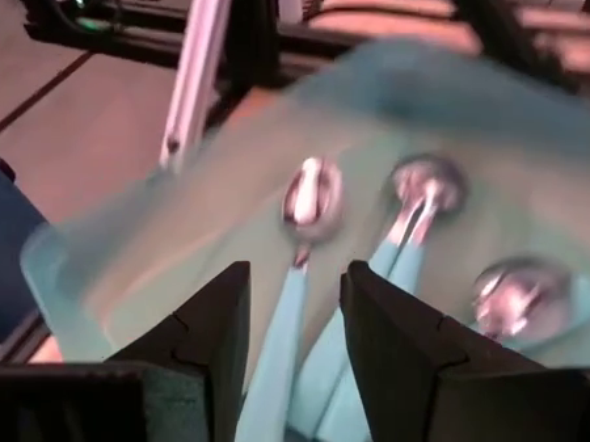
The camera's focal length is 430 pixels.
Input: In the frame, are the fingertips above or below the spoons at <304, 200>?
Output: In the frame, the fingertips are below the spoons at <304, 200>.
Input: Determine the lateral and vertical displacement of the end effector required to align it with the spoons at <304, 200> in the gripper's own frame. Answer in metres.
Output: Aligning the claw with the spoons at <304, 200> in the gripper's frame takes 0.019 metres right and 0.029 metres down.
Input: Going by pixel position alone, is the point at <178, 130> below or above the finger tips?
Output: The point at <178, 130> appears above the finger tips in the camera image.
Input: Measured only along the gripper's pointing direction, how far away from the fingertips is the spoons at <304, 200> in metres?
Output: Along the tool axis, the spoons at <304, 200> sit beyond the tool tip by 0.146 metres.
